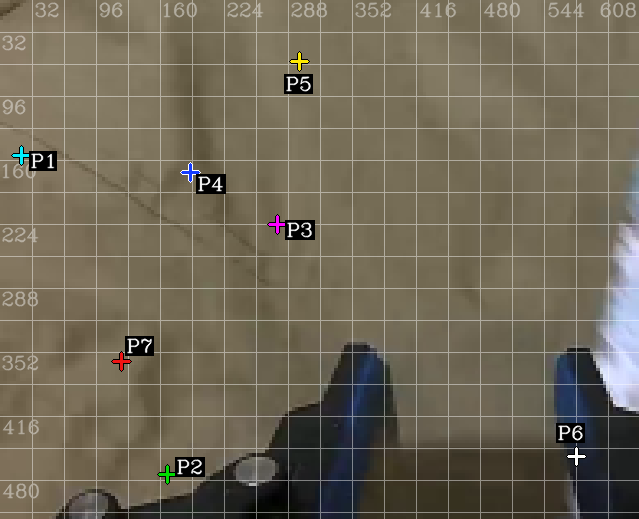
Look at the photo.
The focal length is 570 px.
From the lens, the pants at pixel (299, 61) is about 0.15m away.
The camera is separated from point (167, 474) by 0.11m.
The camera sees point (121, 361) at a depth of 0.12m.
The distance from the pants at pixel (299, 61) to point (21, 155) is 0.08m.
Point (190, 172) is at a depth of 0.14m.
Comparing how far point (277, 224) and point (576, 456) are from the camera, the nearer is point (576, 456).
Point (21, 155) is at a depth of 0.13m.
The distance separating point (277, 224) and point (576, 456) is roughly 0.08m.
